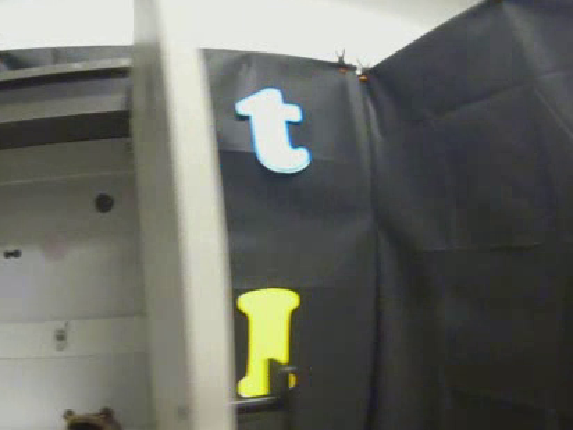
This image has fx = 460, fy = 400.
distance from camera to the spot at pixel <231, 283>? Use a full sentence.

The range from the camera to the spot at pixel <231, 283> is 103.1 cm.

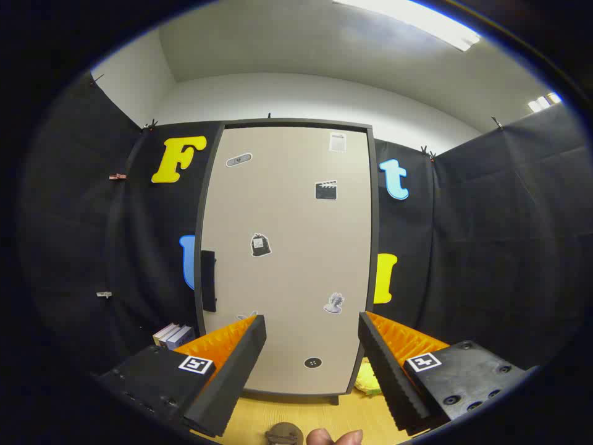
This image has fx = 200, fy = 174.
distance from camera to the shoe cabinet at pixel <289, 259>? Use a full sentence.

The range from the camera to the shoe cabinet at pixel <289, 259> is 36.0 cm.

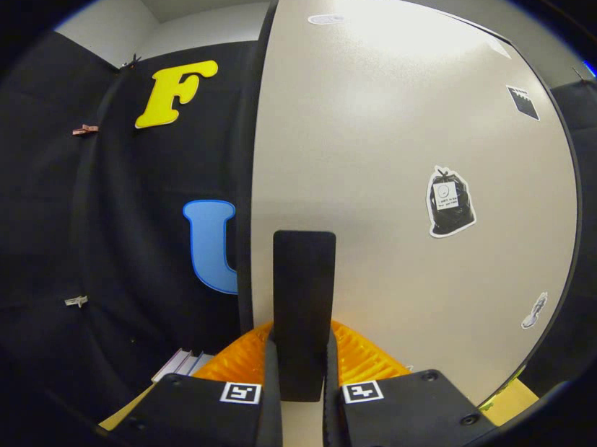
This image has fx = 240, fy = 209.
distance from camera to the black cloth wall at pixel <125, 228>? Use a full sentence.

The range from the camera to the black cloth wall at pixel <125, 228> is 58.4 cm.

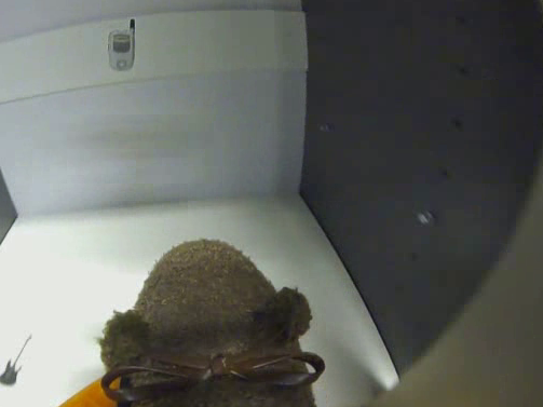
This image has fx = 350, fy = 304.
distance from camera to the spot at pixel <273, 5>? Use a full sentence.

The range from the camera to the spot at pixel <273, 5> is 29.4 cm.

